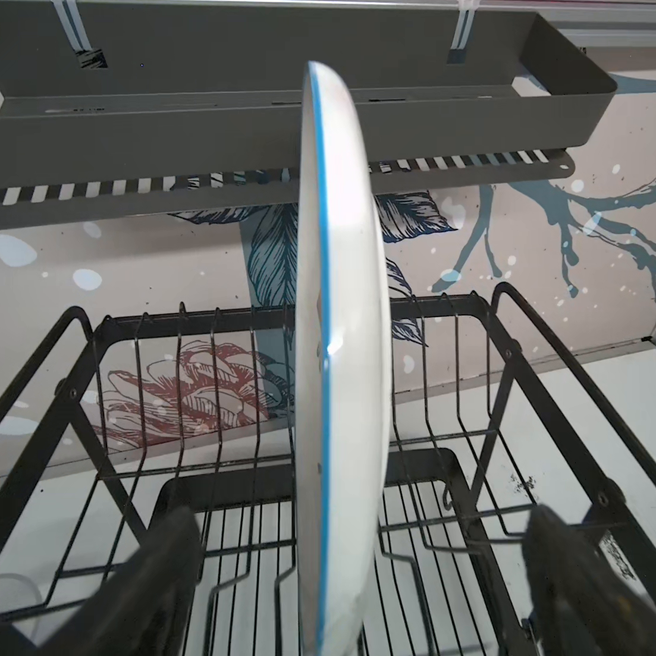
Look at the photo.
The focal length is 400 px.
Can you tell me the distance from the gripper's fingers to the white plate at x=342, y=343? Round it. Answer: 5 cm
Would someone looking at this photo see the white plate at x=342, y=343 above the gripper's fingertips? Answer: yes
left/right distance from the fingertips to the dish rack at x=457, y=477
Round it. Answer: 10 cm right
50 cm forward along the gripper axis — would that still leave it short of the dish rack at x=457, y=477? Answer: no
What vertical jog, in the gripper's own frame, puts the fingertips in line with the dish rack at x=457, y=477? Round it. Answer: 23 cm down
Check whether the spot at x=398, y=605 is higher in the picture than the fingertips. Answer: no
